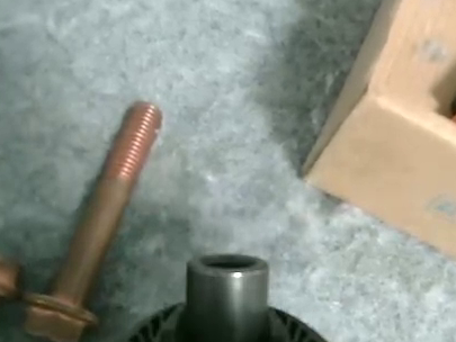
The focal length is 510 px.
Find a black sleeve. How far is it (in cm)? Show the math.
Location: (226, 314)
Edge pixels: (177, 341), (268, 341)
Span in the image = 268 - 177 = 91 px
Actual span ~ 2.0 cm
Depth = focal length * actual span / span in the image = 510 * 2.0 / 91 = 11.2 cm
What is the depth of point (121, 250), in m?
0.142
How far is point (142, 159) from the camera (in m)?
0.148
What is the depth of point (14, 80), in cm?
15.2
